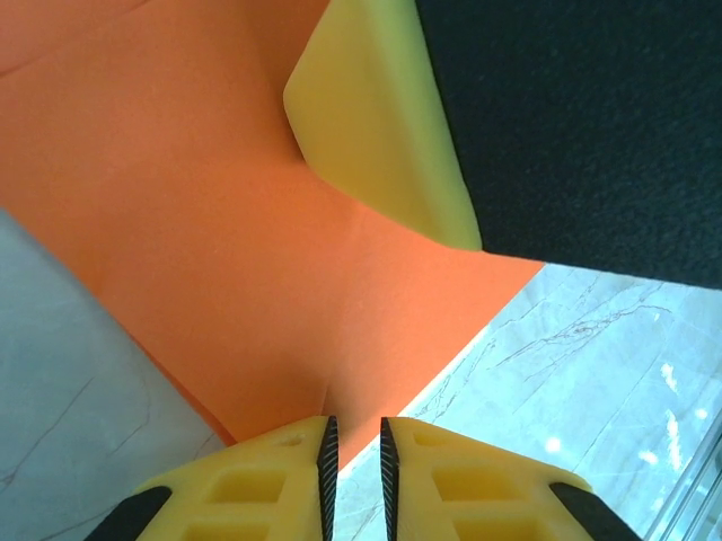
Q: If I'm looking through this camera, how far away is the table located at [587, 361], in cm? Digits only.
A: 15.2
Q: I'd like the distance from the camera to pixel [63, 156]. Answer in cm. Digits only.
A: 6.1
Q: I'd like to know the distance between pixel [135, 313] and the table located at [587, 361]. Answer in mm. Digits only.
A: 144
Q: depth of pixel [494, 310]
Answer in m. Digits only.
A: 0.119
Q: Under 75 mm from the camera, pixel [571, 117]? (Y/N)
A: Y
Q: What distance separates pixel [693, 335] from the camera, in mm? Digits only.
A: 203
